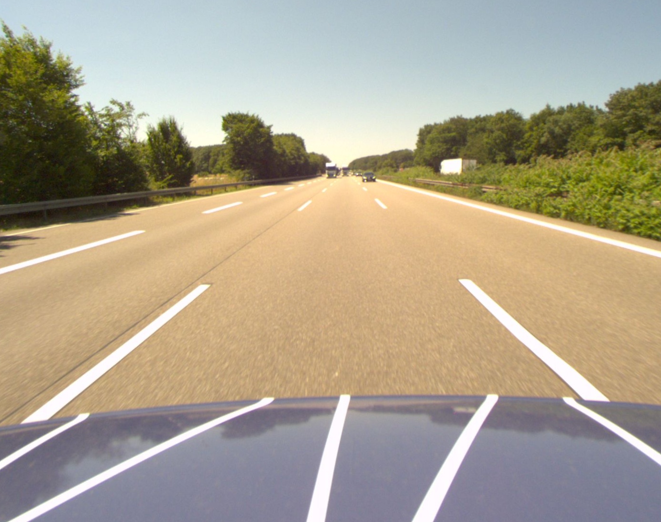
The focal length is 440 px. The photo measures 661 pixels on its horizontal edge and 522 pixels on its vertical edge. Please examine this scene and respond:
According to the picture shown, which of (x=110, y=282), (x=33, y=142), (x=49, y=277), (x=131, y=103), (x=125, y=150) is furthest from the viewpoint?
(x=131, y=103)

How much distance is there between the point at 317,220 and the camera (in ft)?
49.6

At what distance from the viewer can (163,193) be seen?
26.1 metres

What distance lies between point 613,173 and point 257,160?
50443 millimetres

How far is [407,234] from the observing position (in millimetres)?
11013

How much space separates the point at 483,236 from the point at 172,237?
8099 mm

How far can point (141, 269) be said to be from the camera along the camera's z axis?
8.14 m

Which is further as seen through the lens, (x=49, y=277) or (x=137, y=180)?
(x=137, y=180)

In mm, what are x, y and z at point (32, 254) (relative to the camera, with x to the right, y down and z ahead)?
(-6588, -215, 10033)

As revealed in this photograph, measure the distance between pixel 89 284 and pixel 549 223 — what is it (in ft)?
36.9

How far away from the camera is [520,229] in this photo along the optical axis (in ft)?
37.0

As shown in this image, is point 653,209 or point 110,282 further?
point 653,209

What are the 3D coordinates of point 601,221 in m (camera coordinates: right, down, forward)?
(6.63, -0.99, 10.41)

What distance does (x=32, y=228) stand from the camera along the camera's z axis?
15.0m

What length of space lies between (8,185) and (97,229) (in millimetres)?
5093

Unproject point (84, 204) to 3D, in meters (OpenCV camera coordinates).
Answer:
(-10.26, -2.47, 18.46)

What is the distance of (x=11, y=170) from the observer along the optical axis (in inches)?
612

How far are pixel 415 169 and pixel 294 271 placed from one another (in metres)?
42.1

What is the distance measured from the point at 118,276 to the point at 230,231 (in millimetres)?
5322

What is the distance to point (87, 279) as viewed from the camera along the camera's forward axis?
760 centimetres

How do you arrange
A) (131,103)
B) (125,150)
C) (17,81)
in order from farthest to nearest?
(131,103) → (125,150) → (17,81)

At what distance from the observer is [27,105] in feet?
56.9

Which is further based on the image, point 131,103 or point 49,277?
point 131,103
